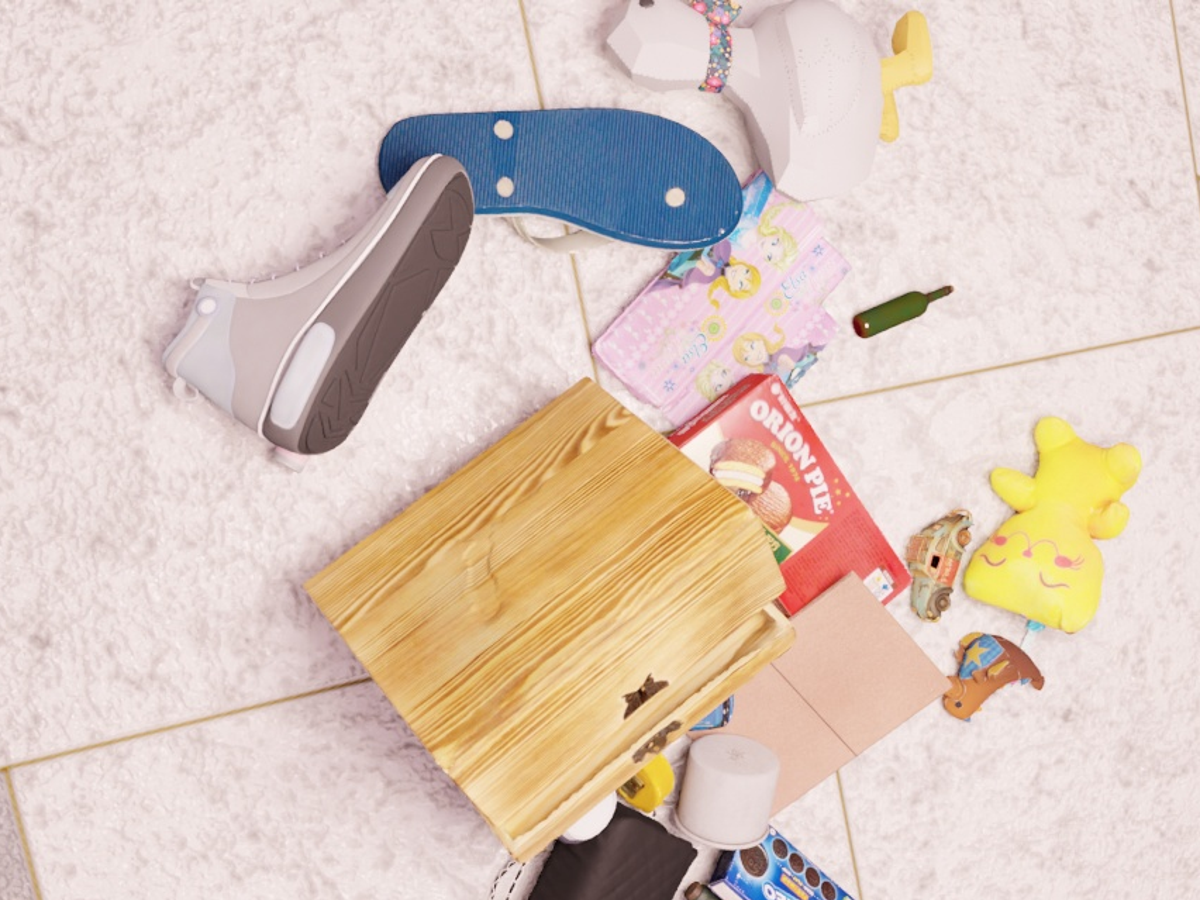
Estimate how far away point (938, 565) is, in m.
1.18
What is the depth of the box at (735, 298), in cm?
113.8
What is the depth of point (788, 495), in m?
1.10
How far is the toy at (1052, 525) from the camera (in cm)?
122.6
